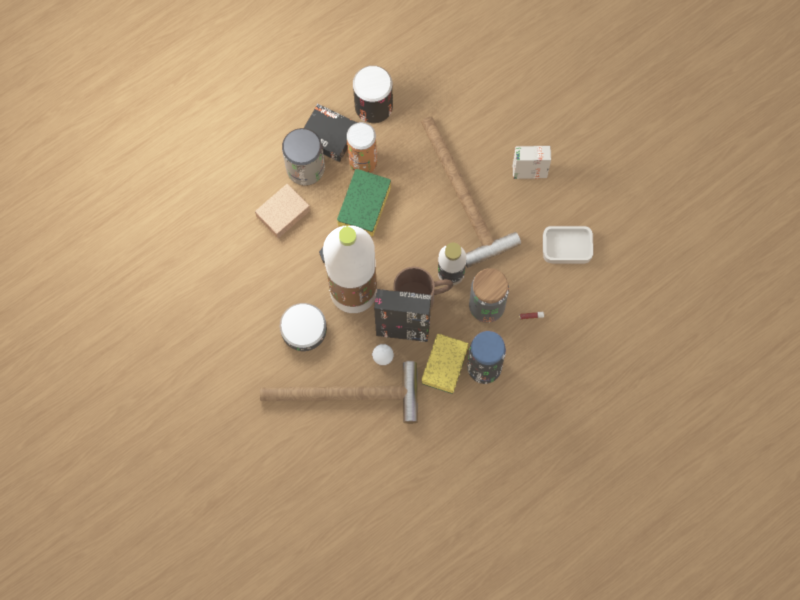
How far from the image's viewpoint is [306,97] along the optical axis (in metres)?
2.96

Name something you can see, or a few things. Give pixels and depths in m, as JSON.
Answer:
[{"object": "sponge", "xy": [364, 201], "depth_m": 2.865}]

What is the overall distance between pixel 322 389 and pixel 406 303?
245 millimetres

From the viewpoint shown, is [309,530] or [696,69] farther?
[696,69]

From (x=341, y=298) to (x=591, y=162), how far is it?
561mm

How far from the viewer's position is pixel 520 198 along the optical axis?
290.0cm

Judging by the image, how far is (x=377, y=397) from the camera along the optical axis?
108.95 inches

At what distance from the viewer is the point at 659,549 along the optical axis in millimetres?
2704

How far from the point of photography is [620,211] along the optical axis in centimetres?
289.2

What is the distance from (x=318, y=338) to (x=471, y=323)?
28.5 cm

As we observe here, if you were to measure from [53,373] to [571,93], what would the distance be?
1117 mm

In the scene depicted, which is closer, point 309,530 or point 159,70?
point 309,530

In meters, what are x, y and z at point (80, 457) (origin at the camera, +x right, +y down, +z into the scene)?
(-0.576, 0.284, 2.758)

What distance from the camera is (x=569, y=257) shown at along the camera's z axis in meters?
2.86

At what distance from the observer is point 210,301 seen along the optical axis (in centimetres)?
284.4

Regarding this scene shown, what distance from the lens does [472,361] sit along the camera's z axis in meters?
2.69

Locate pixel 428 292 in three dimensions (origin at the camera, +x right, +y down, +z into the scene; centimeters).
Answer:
(5.3, -1.4, 284.2)
